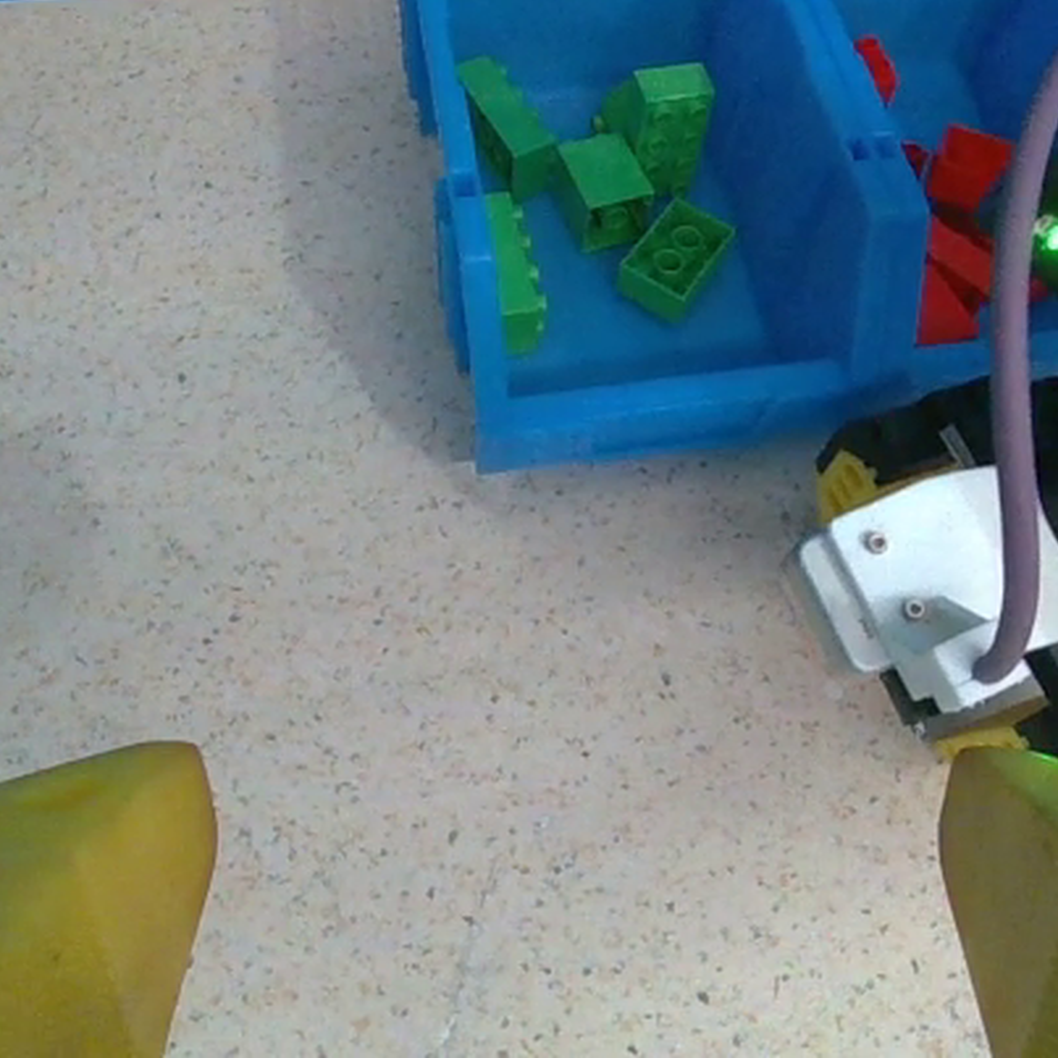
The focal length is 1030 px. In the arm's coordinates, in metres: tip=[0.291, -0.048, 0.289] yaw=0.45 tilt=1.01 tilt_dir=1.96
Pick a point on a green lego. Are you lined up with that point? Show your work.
Green lego: pixel (673, 258)
Where the gripper would land, going straight down: (492, 959)
Offset right in the picture: about 0.066 m
Offset up in the picture: about 0.273 m
Picture right, in the arm's axes = (cos(yaw), sin(yaw)) = (cos(0.45), sin(0.45)) = (0.900, 0.435)
Picture up, in the arm's axes = (-sin(yaw), cos(yaw)) = (-0.435, 0.900)
Move = offset right * picture right + offset up * picture up = 0.066 * (0.900, 0.435) + 0.273 * (-0.435, 0.900) = (-0.059, 0.274) m
New position = tip + move = (0.291, -0.048) + (-0.059, 0.274) = (0.232, 0.226) m
Length of the move = sqrt((-0.059)^2 + 0.274^2) = 0.280 m
Lined up (within 0.02 m)? 0.280 >= 0.02, so no
